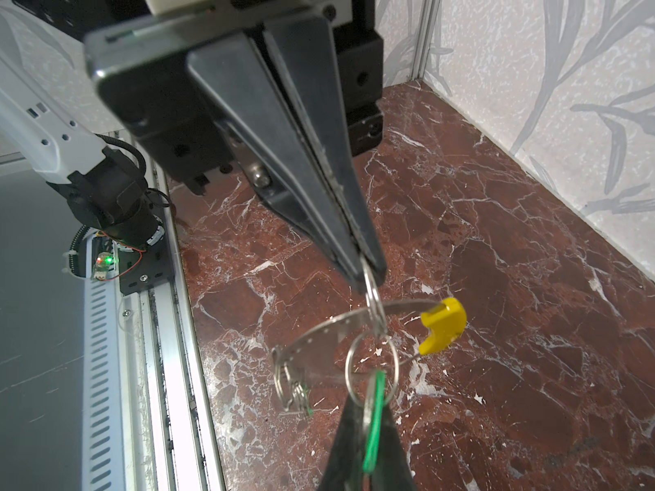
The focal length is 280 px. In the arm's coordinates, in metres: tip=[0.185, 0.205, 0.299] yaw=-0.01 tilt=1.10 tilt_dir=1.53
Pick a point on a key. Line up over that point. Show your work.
Key: at (375, 408)
Going straight down, the gripper lands at: (347, 447)
Gap right in the picture ≈ 0.003 m
Gap up in the picture ≈ -0.003 m
Picture right, in the arm's axes = (cos(yaw), sin(yaw)) = (cos(-0.01), sin(-0.01)) = (1.000, -0.010)
Picture up, in the arm's axes = (-sin(yaw), cos(yaw)) = (0.010, 1.000)
Move = gap right * picture right + gap up * picture up = 0.003 * (1.000, -0.010) + (-0.003) * (0.010, 1.000) = (0.003, -0.003) m
Target = tip + move = (0.185, 0.205) + (0.003, -0.003) = (0.188, 0.202) m
Length of the move = sqrt(0.003^2 + (-0.003)^2) = 0.004 m
Lined up before moving (within 0.02 m)? 0.004 < 0.02, so yes
